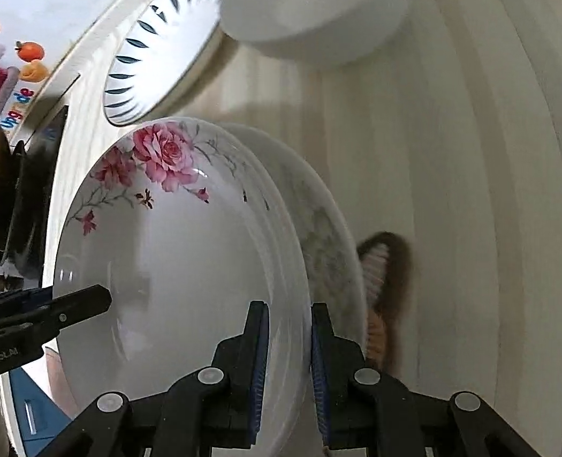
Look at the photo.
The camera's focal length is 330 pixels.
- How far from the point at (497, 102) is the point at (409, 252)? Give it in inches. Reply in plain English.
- My estimate is 3.3 inches.
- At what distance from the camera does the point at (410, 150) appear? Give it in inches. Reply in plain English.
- It's roughly 5.8 inches from the lens.
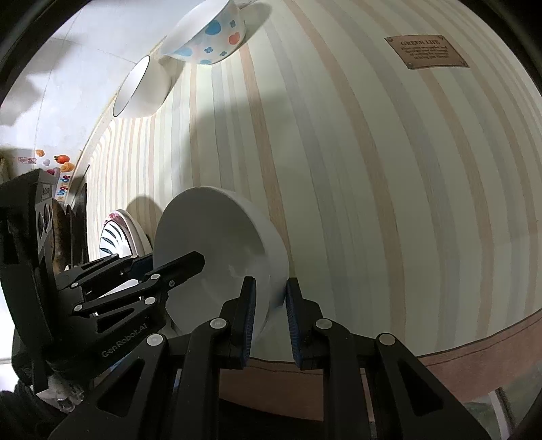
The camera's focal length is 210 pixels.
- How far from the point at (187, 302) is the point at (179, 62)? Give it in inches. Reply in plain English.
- My estimate is 13.8 inches.
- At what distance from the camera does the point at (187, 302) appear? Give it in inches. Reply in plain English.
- It's roughly 6.3 inches from the lens.
